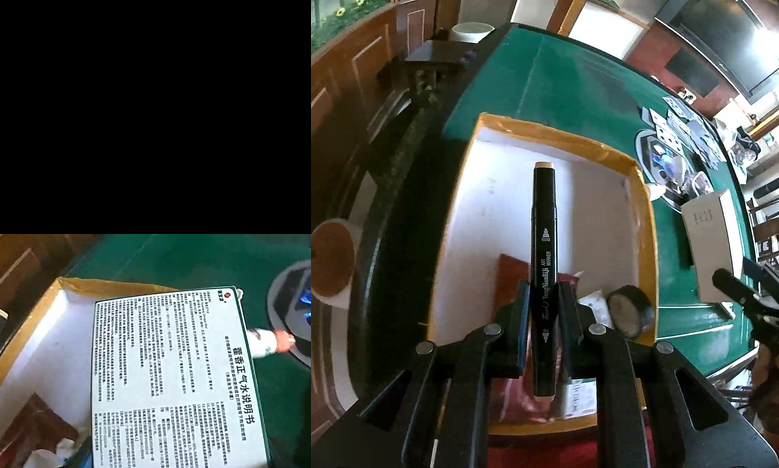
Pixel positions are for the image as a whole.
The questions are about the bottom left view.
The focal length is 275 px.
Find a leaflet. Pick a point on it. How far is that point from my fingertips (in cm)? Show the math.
Where the fingertips would meet: pixel (185, 443), depth ≈ 12.9 cm
Leaflet: pixel (172, 401), depth ≈ 10.6 cm
Ahead = object depth - fingertip depth = 10.6 - 12.9 = -2.3 cm
Right of the fingertips ≈ -0.5 cm
Down from the fingertips ≈ -2.4 cm
Distance = sqrt(ahead^2 + right^2 + down^2) = sqrt((-2.3)^2 + (-0.5)^2 + (-2.4)^2) = 3.4 cm
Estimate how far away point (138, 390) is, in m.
0.108
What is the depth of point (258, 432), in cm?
10.1
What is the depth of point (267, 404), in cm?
23.5
